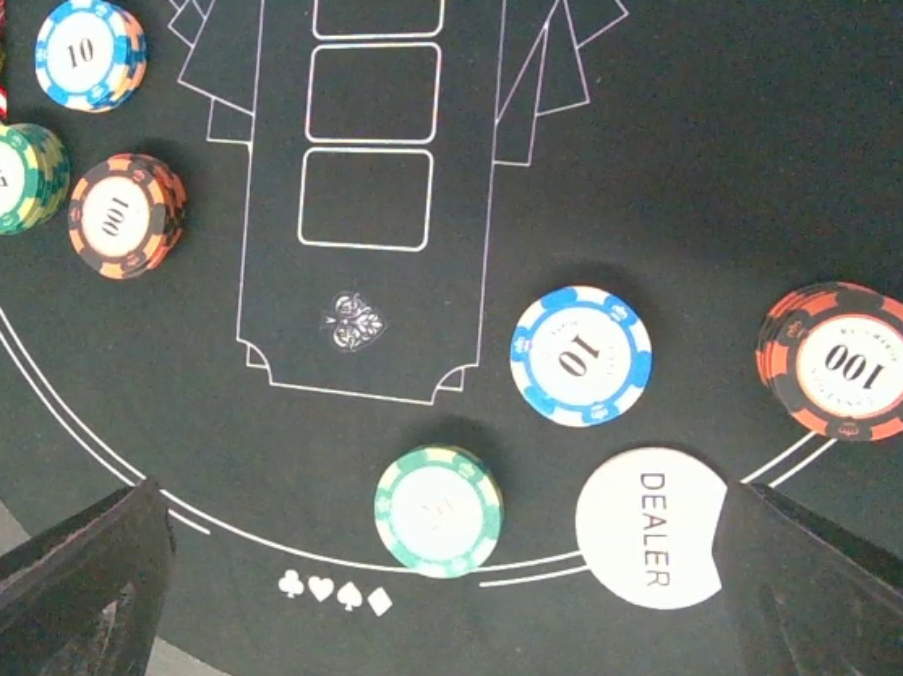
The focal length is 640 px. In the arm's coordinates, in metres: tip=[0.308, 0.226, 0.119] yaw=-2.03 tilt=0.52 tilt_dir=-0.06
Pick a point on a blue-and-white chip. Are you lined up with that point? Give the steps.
Blue-and-white chip: pixel (581, 344)
Going straight down, the gripper lands at: (515, 411)
Gap right in the picture ~ 0.020 m
Gap up in the picture ~ 0.022 m
Picture right, in the arm's axes = (cos(yaw), sin(yaw)) = (cos(-2.03), sin(-2.03)) = (-0.443, -0.896)
Picture up, in the arm's axes = (-sin(yaw), cos(yaw)) = (0.896, -0.443)
Move = gap right * picture right + gap up * picture up = 0.020 * (-0.443, -0.896) + 0.022 * (0.896, -0.443) = (0.011, -0.028) m
Target = tip + move = (0.308, 0.226) + (0.011, -0.028) = (0.319, 0.198) m
Length of the move = sqrt(0.011**2 + (-0.028)**2) = 0.030 m
Lined up (within 0.02 m)? 0.030 >= 0.02, so no
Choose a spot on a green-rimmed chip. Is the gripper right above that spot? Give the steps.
Green-rimmed chip: pixel (436, 501)
Going straight down, the gripper lands at: (515, 411)
Gap right in the picture ~ -0.022 m
Gap up in the picture ~ -0.025 m
Picture right, in the arm's axes = (cos(yaw), sin(yaw)) = (cos(-2.03), sin(-2.03)) = (-0.443, -0.896)
Picture up, in the arm's axes = (-sin(yaw), cos(yaw)) = (0.896, -0.443)
Move = gap right * picture right + gap up * picture up = -0.022 * (-0.443, -0.896) + (-0.025) * (0.896, -0.443) = (-0.013, 0.031) m
Target = tip + move = (0.308, 0.226) + (-0.013, 0.031) = (0.295, 0.257) m
Length of the move = sqrt((-0.013)**2 + 0.031**2) = 0.034 m
Lined up (within 0.02 m)? 0.034 >= 0.02, so no
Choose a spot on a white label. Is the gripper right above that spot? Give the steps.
White label: pixel (649, 506)
Going straight down, the gripper lands at: (515, 411)
Gap right in the picture ~ 0.040 m
Gap up in the picture ~ -0.026 m
Picture right, in the arm's axes = (cos(yaw), sin(yaw)) = (cos(-2.03), sin(-2.03)) = (-0.443, -0.896)
Picture up, in the arm's axes = (-sin(yaw), cos(yaw)) = (0.896, -0.443)
Move = gap right * picture right + gap up * picture up = 0.040 * (-0.443, -0.896) + (-0.026) * (0.896, -0.443) = (-0.041, -0.024) m
Target = tip + move = (0.308, 0.226) + (-0.041, -0.024) = (0.267, 0.202) m
Length of the move = sqrt((-0.041)**2 + (-0.024)**2) = 0.048 m
Lined up (within 0.02 m)? 0.048 >= 0.02, so no
